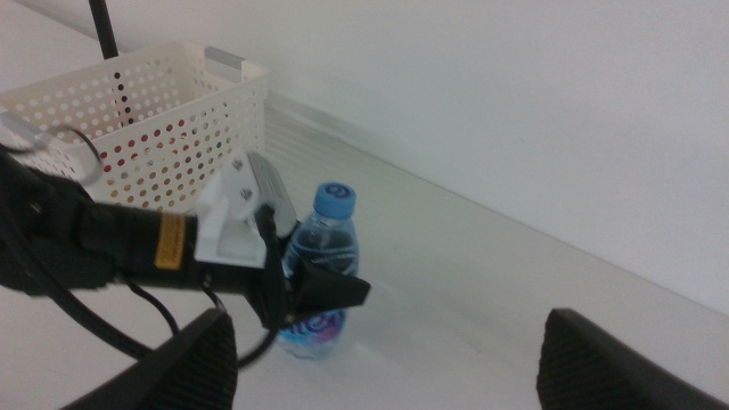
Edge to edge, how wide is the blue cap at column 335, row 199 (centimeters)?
Looks like 2.9 centimeters.

